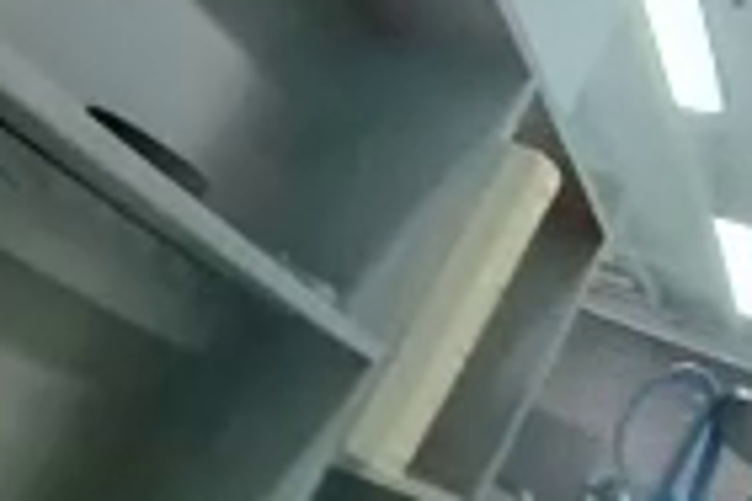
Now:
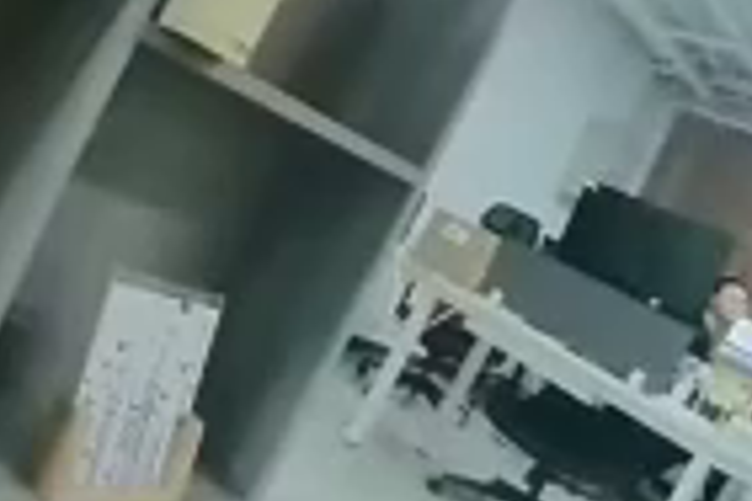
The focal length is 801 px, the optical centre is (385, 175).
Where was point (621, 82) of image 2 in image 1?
hidden
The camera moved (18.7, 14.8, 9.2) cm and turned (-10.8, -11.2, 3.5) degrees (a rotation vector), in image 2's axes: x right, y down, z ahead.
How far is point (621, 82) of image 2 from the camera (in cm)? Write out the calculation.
In image 1: hidden, so can't triangulate
Estimated depth: about 524.3 cm
